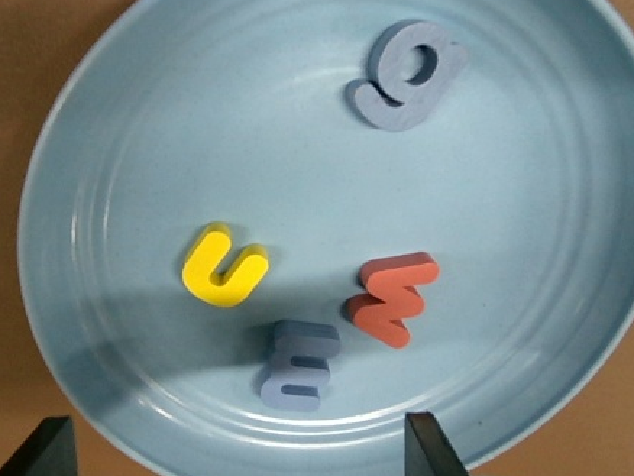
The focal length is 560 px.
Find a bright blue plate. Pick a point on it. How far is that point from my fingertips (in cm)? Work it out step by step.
Where the fingertips would meet: pixel (241, 421), depth ≈ 16.4 cm
Bright blue plate: pixel (102, 178), depth ≈ 16.3 cm
Forward = object depth - fingertip depth = 16.3 - 16.4 = -0.1 cm
Right of the fingertips ≈ -4.0 cm
Down from the fingertips ≈ -7.1 cm
Total distance = √(forward² + right² + down²) = √((-0.1)² + (-4.0)² + (-7.1)²) = 8.1 cm
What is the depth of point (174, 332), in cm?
19.3
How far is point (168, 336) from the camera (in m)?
0.193
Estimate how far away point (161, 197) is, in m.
0.173
